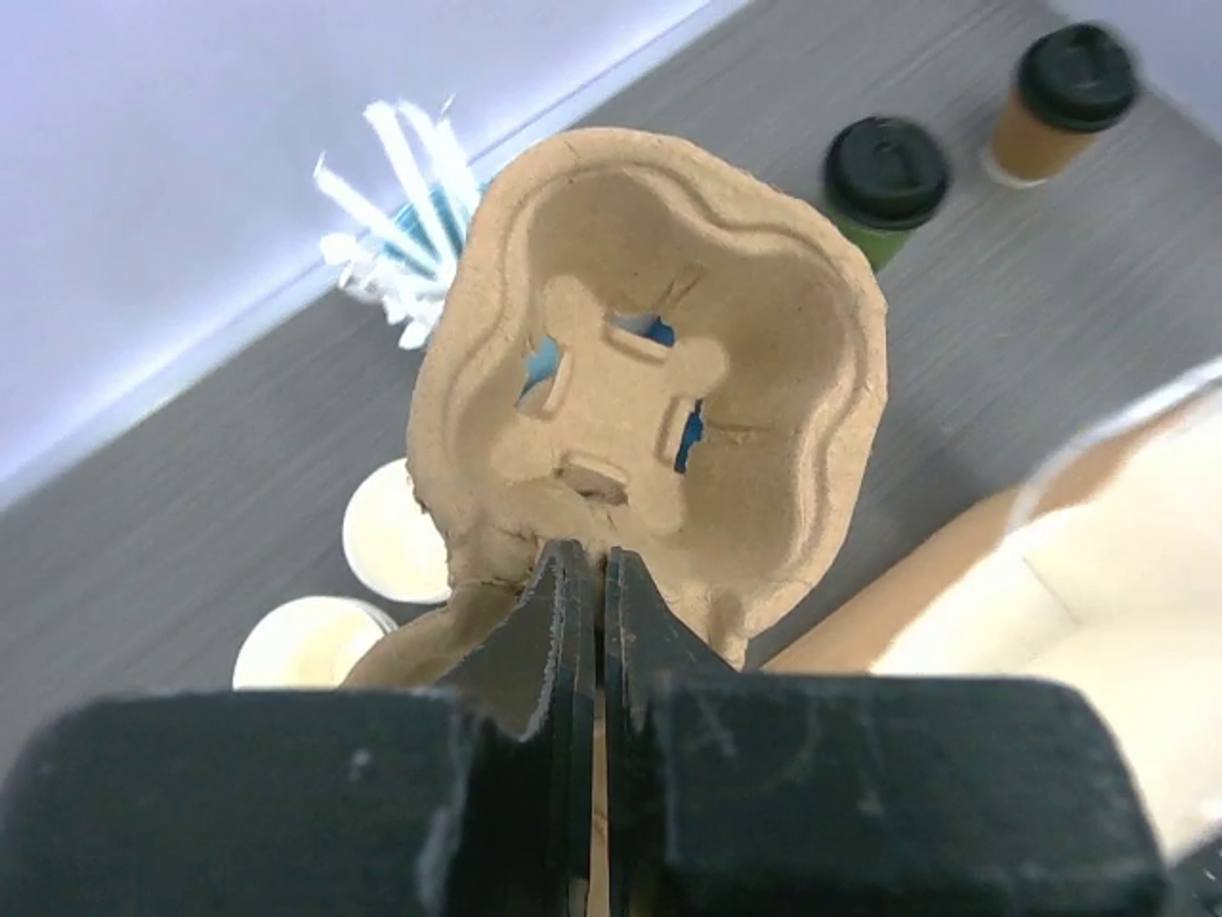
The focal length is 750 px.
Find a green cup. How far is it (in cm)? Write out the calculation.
Location: (884, 167)
Edges: (836, 137), (923, 223)
Apparent size = √((923 − 836)² + (223 − 137)²) = 122 px
Actual size ≈ 8.4 cm
Distance = focal length × actual size / apparent size = 750 × 8.4 / 122 = 51.6 cm
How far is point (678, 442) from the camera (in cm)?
20.6
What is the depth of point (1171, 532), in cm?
29.0
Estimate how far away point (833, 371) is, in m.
0.180
